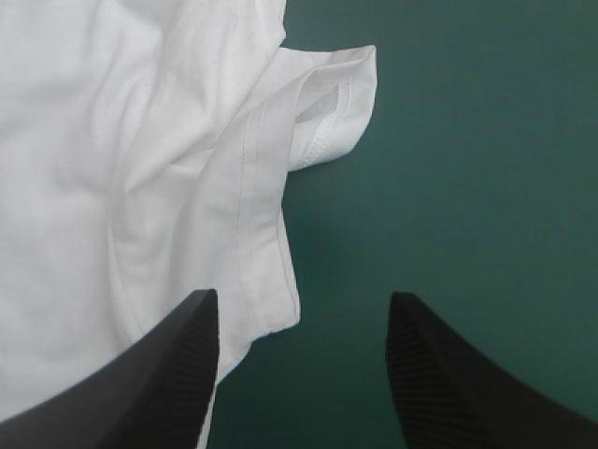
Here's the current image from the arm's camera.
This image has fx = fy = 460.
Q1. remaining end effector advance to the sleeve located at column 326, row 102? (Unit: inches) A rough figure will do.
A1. 6

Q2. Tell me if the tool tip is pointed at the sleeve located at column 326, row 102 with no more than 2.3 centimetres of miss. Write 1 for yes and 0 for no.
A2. 0

